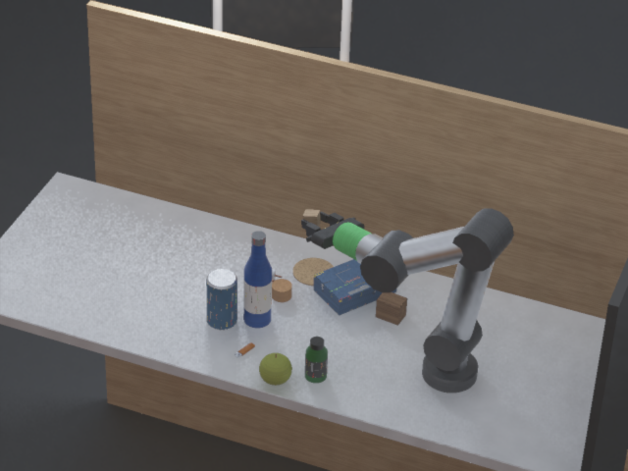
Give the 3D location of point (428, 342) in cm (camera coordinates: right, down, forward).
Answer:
(23.4, 22.0, 386.3)

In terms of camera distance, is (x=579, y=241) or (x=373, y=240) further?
(x=579, y=241)

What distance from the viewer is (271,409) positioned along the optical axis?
16.337ft

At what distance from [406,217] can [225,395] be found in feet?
2.883

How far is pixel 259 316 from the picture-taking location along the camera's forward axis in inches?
158.67

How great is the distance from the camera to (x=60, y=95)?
20.934ft

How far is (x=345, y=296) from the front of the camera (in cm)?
407.1

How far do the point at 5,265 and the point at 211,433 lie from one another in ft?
3.673

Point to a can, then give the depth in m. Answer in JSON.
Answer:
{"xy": [222, 299], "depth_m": 3.984}

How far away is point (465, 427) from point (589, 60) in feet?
10.077

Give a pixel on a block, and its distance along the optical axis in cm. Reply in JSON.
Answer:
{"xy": [391, 307], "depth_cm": 405.0}

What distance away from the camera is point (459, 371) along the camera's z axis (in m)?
3.904

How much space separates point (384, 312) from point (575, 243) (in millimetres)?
517

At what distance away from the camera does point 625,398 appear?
3.964 m

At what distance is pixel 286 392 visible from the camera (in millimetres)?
3894

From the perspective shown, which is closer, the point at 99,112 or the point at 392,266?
the point at 392,266

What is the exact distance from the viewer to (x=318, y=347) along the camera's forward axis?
12.696ft

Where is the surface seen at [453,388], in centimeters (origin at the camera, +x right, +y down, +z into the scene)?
(28.9, 31.5, 389.5)

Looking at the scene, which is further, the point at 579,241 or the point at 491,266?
the point at 579,241
